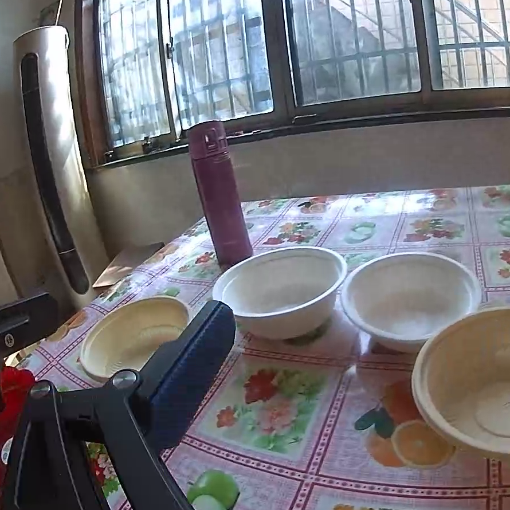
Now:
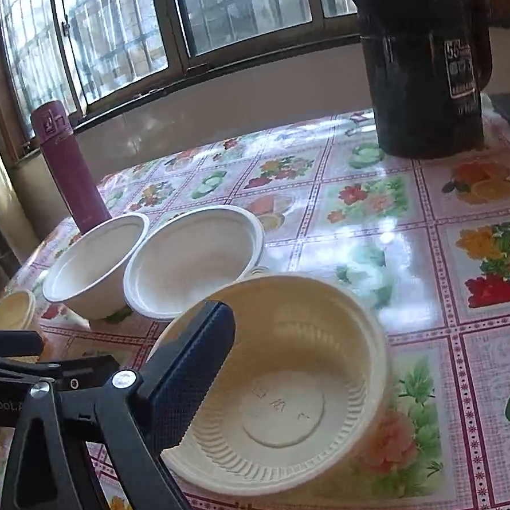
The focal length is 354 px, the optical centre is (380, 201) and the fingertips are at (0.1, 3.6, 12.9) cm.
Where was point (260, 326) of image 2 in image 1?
[487, 348]
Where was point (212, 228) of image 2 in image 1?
[416, 271]
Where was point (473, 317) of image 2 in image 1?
out of view
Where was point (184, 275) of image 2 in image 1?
[389, 307]
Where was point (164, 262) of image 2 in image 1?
[372, 295]
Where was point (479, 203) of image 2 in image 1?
out of view
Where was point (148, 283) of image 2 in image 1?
[361, 310]
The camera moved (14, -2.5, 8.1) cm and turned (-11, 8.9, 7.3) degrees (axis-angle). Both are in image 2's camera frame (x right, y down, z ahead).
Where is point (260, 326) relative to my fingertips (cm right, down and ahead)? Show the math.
Match in image 1: (487, 348)
Lens distortion: too large to triangulate
Estimated depth ≈ 22.0 cm
Right of the camera ≈ -8.1 cm
Down from the camera ≈ 8.5 cm
Offset = (right, down, depth) − fingertips = (-8.1, 8.5, 22.0) − (0.1, 3.6, 12.9) = (-8.2, 4.9, 9.1) cm
Between the fingers? no
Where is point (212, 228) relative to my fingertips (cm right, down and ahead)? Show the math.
Match in image 1: (416, 271)
Lens distortion: too large to triangulate
Estimated depth ≈ 30.7 cm
Right of the camera ≈ -15.8 cm
Down from the camera ≈ 2.6 cm
Offset = (right, down, depth) − fingertips = (-15.8, 2.6, 30.7) − (0.1, 3.6, 12.9) = (-15.9, -1.0, 17.8) cm
Between the fingers? no
